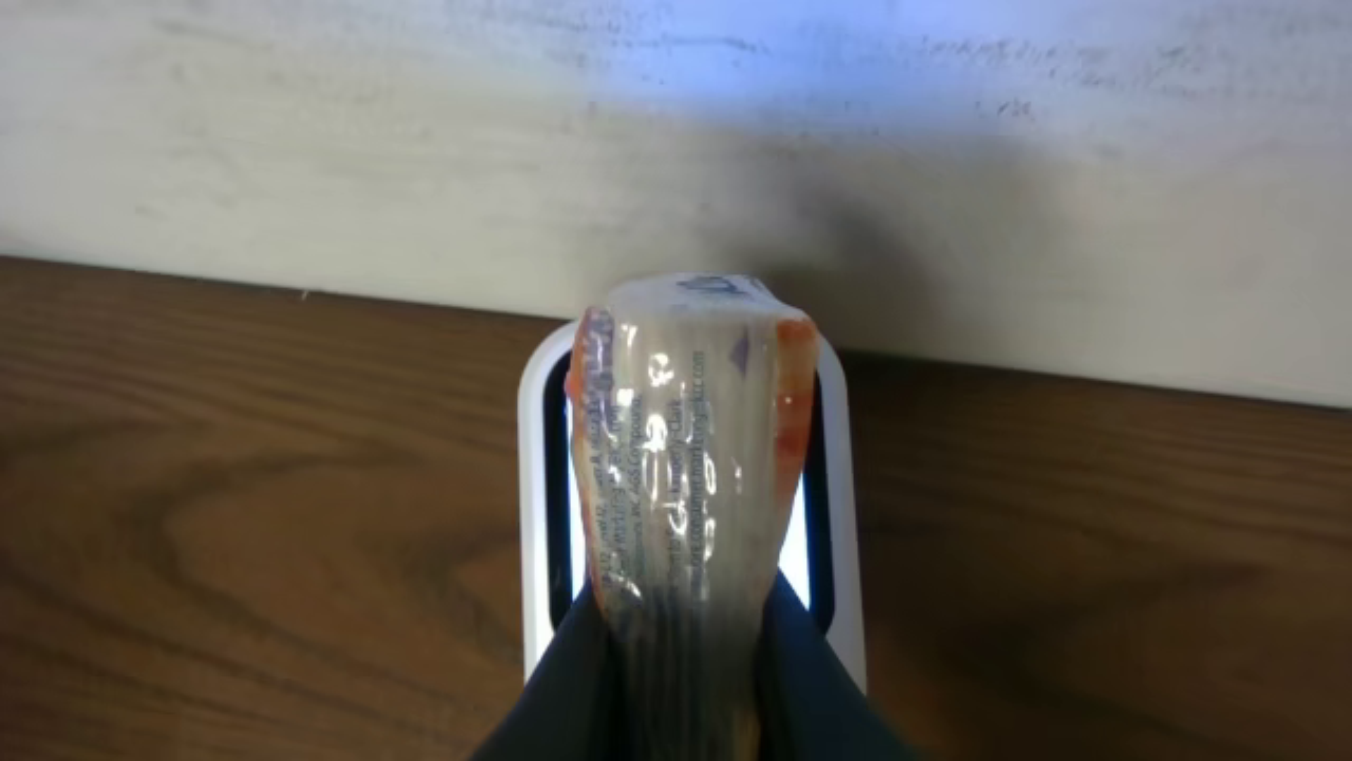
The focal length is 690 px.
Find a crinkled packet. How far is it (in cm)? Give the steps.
Pixel: (691, 368)
Edges: (584, 516), (789, 516)
Span in the image = 789 - 584 = 205 px
Physical span ~ 2.3 cm
Distance = focal length * physical span / span in the image = 690 * 2.3 / 205 = 7.7 cm
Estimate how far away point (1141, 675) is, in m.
0.231
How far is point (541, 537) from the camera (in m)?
0.179
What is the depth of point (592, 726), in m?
0.057
